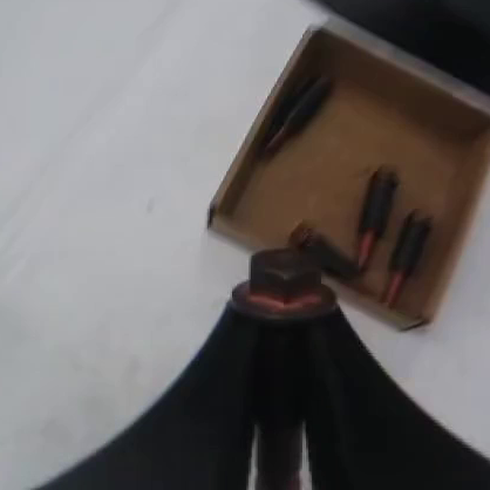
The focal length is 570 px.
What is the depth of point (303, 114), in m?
0.409
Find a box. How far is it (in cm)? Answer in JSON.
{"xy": [394, 114], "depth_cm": 43.7}
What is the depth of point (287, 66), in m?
0.389
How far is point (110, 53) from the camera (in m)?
0.413
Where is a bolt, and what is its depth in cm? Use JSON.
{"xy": [281, 273], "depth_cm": 10.5}
